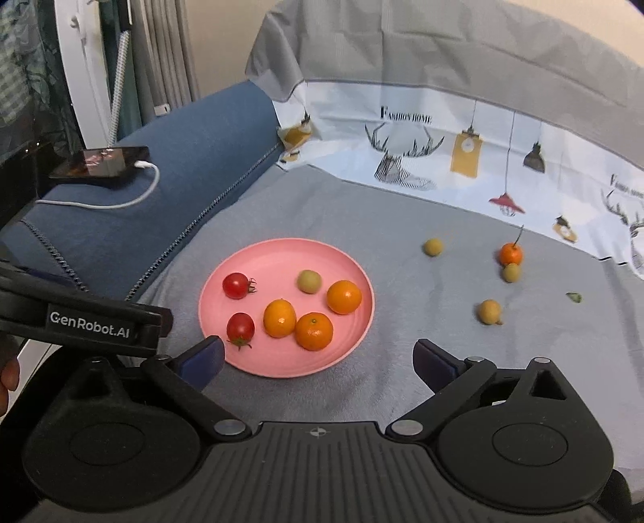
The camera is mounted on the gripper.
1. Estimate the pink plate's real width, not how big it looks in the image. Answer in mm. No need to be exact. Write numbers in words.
One hundred ninety-six millimetres
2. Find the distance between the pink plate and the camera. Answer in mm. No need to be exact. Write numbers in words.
Three hundred ninety-one millimetres
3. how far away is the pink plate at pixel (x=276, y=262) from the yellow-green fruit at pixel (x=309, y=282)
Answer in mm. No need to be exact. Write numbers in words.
Sixty-two millimetres
